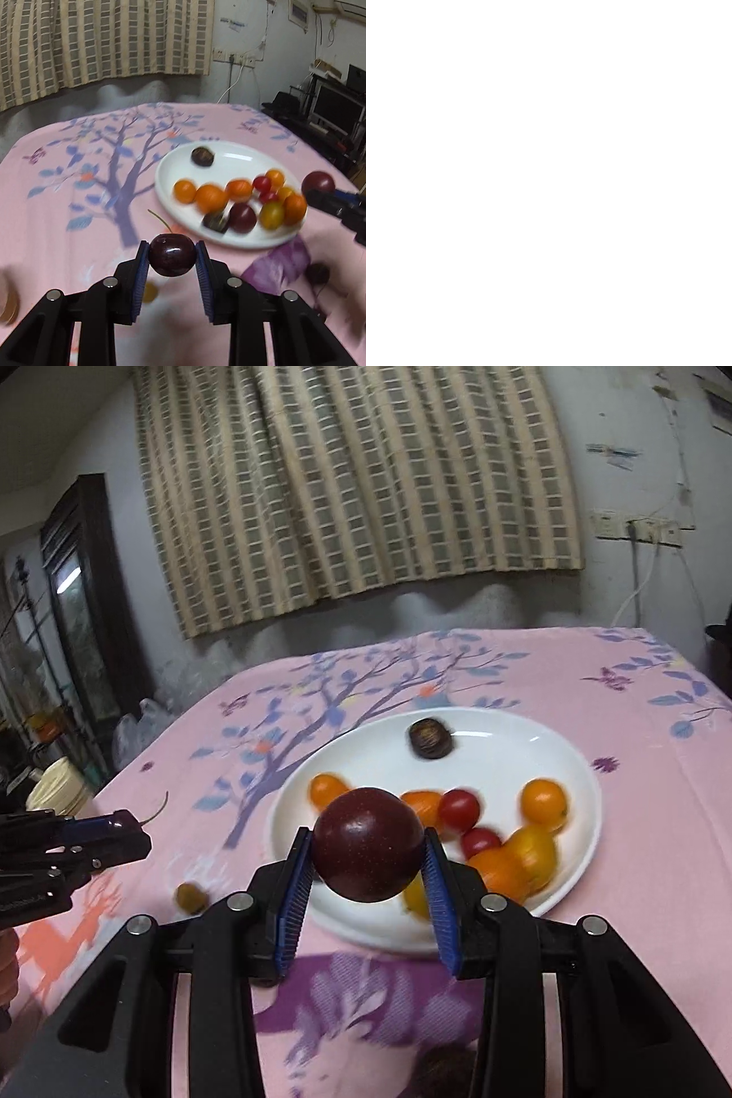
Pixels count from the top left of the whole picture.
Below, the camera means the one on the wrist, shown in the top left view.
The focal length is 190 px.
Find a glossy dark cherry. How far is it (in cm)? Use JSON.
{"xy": [173, 254], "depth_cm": 10.9}
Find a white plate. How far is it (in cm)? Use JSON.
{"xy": [239, 160], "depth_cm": 37.1}
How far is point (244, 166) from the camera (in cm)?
36.2
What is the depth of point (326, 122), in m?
1.023
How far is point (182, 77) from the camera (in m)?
0.939
